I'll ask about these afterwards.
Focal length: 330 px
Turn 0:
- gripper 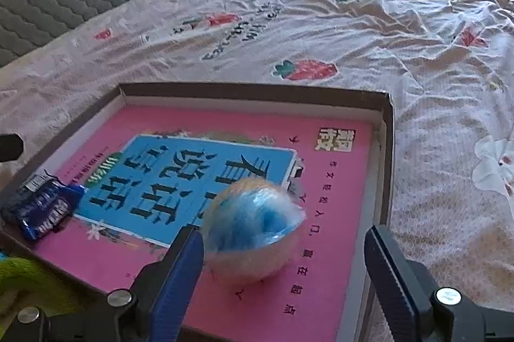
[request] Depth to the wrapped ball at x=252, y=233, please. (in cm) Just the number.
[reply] 14.3
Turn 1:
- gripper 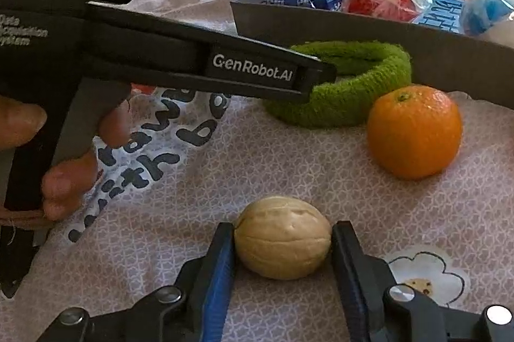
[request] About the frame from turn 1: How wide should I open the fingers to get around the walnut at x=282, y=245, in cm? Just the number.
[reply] 3.2
